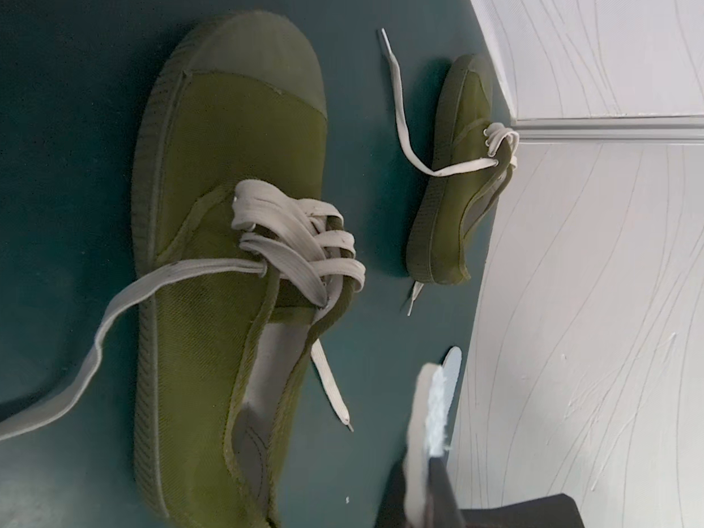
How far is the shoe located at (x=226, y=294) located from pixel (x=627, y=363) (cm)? Roughly 63 cm in a straight line.
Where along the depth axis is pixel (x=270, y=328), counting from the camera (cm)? Depth: 20 cm.
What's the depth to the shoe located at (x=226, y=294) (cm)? Maybe 18 cm.
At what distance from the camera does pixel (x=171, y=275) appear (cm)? Roughly 17 cm.
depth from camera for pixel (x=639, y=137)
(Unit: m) Pixel (x=639, y=137) sits about 0.58 m away.
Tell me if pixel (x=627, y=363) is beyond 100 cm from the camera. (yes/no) no
